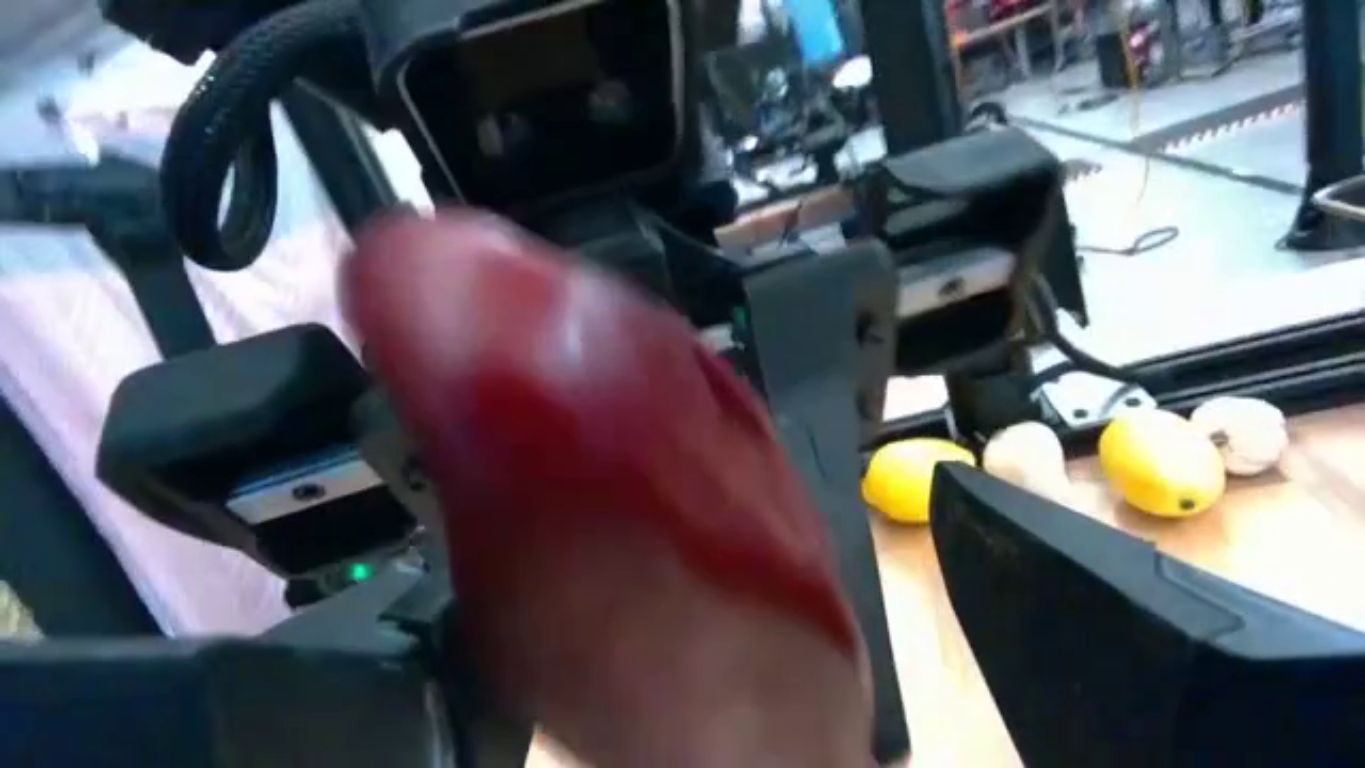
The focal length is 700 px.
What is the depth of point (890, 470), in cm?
42.3
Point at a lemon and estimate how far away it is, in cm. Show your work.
Location: (1159, 457)
Endpoints: (1125, 500), (1195, 429)
Span in pixels = sqrt((1195 - 1125)^2 + (500 - 429)^2) = 100 px
True span: about 5.3 cm
Distance = focal length * true span / span in pixels = 700 * 5.3 / 100 = 37.1 cm
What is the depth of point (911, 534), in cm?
41.9
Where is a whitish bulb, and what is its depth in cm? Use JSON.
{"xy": [1244, 425], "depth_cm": 36.1}
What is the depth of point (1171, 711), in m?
0.060
